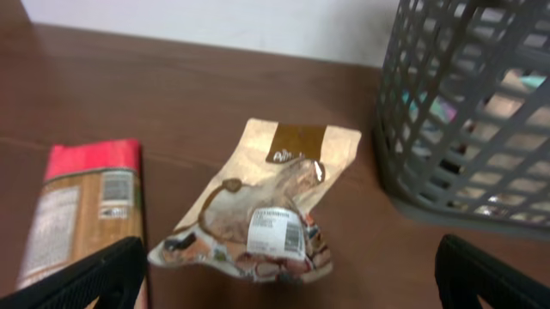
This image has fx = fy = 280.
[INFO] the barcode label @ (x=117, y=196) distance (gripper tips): 0.232 meters
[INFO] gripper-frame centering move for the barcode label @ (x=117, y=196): left 0.155 meters, then down 0.082 meters
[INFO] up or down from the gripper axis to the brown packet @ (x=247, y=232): down
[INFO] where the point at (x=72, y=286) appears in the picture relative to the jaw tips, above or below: below
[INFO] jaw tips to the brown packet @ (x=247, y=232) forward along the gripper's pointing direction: 0.120 meters
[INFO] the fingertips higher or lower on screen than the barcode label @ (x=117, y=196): lower
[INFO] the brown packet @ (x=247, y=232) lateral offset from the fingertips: left 0.026 meters
